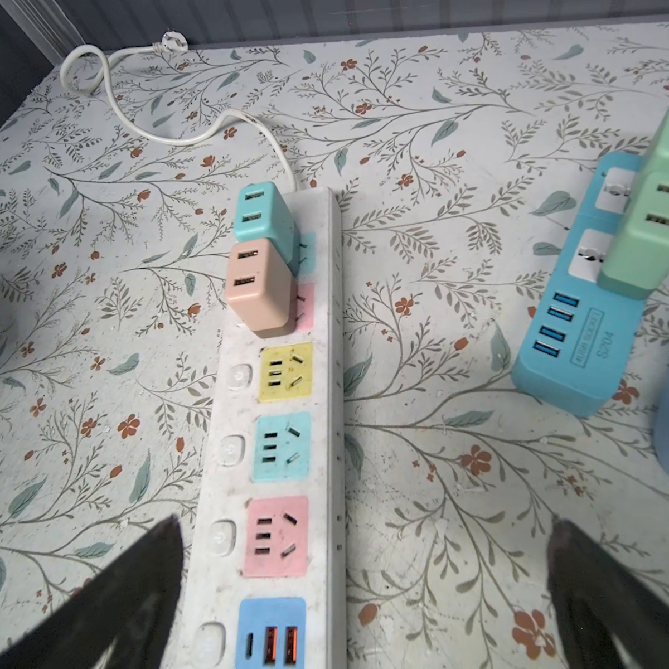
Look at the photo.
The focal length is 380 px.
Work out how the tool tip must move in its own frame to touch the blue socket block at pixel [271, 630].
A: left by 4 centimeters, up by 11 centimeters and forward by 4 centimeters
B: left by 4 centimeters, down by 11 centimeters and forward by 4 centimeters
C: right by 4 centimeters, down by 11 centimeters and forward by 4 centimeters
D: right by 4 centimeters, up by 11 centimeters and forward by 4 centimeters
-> B: left by 4 centimeters, down by 11 centimeters and forward by 4 centimeters
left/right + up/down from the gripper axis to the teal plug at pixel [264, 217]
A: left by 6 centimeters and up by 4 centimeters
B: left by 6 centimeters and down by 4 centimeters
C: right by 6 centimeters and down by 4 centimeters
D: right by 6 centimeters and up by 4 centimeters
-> A: left by 6 centimeters and up by 4 centimeters
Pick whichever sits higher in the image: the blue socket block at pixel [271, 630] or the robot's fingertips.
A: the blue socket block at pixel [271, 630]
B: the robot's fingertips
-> B: the robot's fingertips
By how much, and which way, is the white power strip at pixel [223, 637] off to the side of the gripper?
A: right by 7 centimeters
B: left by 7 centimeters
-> B: left by 7 centimeters
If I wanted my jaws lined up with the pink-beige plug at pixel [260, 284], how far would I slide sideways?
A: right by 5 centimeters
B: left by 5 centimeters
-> B: left by 5 centimeters
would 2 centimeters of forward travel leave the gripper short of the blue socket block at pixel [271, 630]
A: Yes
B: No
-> A: Yes
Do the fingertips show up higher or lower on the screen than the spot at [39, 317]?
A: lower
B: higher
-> A: lower
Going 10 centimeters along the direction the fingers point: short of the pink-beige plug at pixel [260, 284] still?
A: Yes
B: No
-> A: Yes
